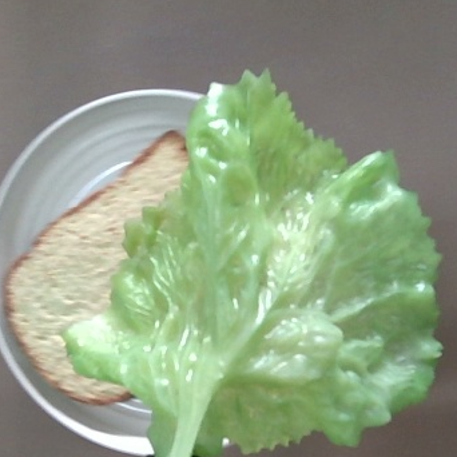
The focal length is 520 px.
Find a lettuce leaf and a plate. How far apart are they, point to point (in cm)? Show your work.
Lettuce leaf: at (270, 317), depth ≈ 13.8 cm
Plate: at (83, 150), depth ≈ 29.1 cm
Gap across the image ≈ 12.5 cm
Depth gap = 29.1 − 13.8 = 15.3 cm
Distance = √(gap across the image² + depth gap²) = √(12.5² + 15.3²) = 19.8 cm
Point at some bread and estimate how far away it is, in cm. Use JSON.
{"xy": [56, 285], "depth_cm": 28.8}
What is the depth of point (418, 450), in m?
0.288
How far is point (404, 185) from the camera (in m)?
0.273
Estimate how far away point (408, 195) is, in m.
0.150
